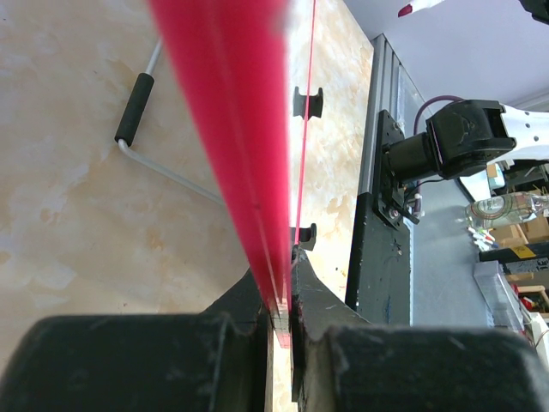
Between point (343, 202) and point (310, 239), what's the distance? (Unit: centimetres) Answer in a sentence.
My estimate is 11.6 centimeters.
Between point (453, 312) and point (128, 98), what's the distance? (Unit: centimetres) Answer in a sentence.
My estimate is 56.0 centimeters.
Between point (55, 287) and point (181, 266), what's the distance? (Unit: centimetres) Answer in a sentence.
My estimate is 6.9 centimeters.
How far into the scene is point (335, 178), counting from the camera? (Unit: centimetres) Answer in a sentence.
It's roughly 37.1 centimeters from the lens.
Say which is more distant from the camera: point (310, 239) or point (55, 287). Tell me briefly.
Probably point (310, 239).
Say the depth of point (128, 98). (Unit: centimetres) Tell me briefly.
Estimated at 20.9 centimeters.
